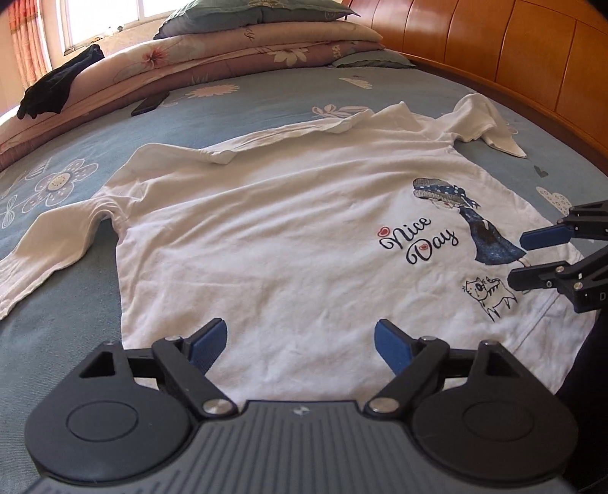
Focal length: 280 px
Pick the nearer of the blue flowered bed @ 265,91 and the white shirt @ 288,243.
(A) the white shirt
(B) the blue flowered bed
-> (A)
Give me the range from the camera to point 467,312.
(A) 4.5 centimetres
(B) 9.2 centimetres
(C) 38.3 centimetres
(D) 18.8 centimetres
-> (D)
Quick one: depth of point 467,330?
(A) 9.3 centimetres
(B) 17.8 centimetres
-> (B)
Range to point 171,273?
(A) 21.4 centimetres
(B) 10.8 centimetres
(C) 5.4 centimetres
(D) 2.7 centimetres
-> (A)
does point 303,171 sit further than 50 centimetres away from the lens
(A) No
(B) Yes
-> (A)
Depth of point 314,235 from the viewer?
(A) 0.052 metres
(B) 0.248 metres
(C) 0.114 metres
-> (B)
